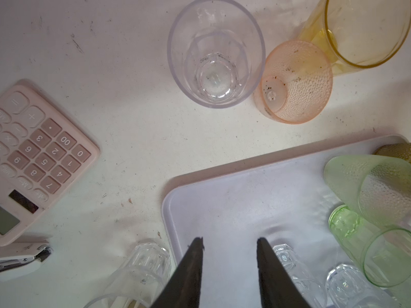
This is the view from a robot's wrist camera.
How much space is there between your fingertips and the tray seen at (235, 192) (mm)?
161
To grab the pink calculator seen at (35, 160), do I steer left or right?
left
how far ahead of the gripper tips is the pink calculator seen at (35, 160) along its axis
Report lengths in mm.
125
